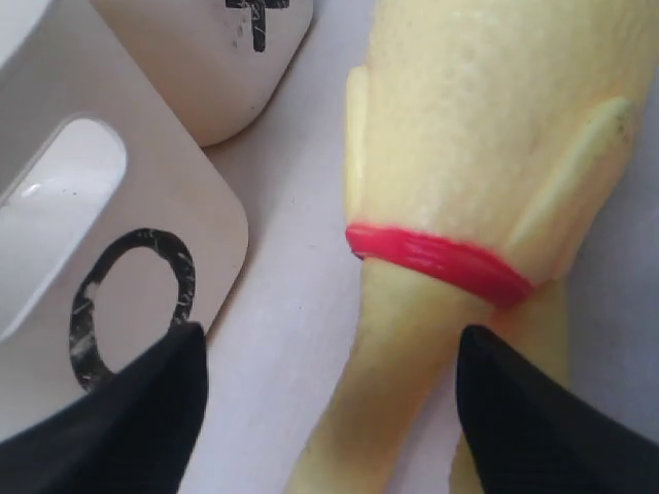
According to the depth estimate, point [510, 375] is 92 millimetres from the camera.
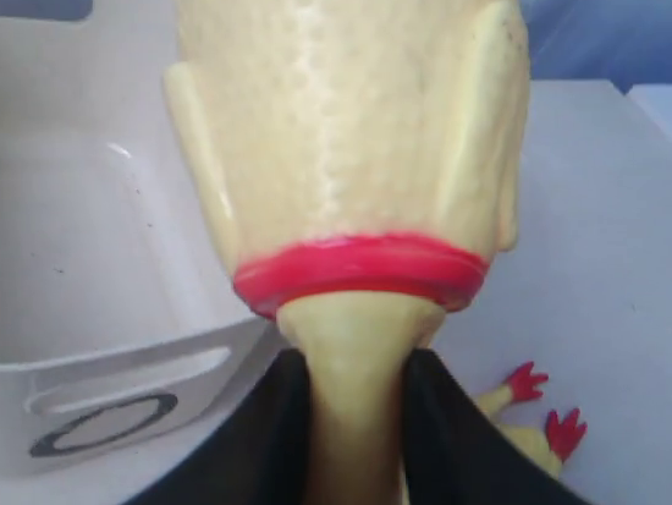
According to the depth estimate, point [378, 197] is 95 millimetres from the camera.
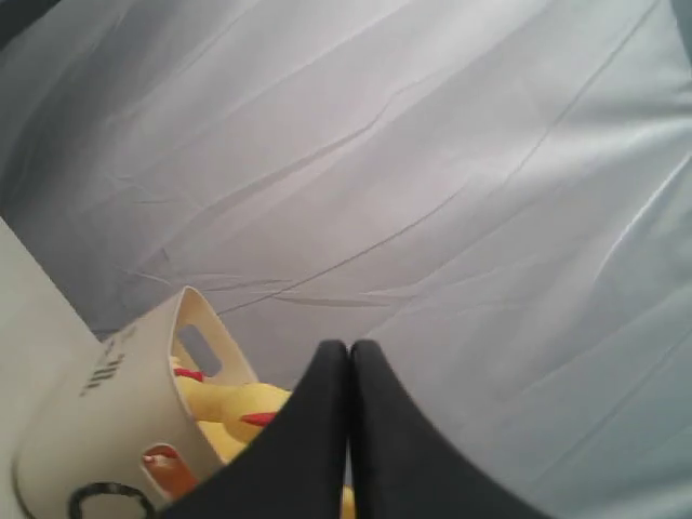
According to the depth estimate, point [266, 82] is 777 millimetres from the camera.
